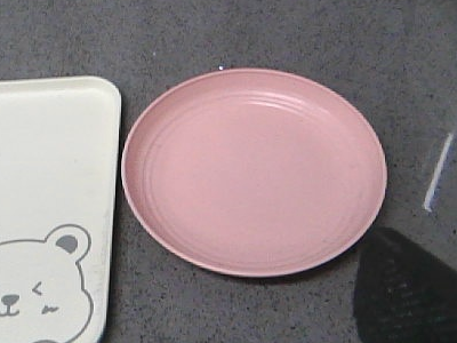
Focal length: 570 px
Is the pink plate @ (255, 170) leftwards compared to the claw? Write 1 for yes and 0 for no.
0
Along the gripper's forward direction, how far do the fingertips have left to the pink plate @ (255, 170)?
approx. 31 cm
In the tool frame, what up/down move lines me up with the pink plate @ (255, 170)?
13 cm down
